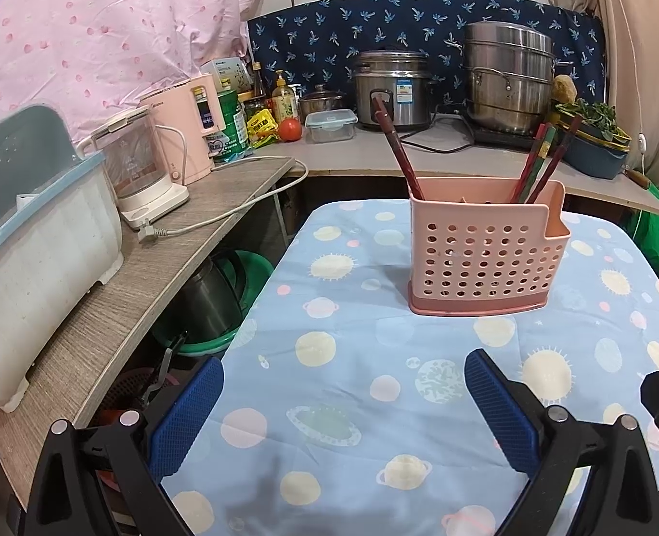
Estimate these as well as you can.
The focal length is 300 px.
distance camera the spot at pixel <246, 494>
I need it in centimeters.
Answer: 19.5
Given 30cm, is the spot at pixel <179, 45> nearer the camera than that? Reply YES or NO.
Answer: NO
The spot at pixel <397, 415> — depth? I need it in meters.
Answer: 0.241
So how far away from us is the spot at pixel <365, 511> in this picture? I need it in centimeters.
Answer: 17.6
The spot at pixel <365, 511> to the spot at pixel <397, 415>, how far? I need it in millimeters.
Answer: 95
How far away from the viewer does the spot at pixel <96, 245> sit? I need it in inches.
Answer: 12.3
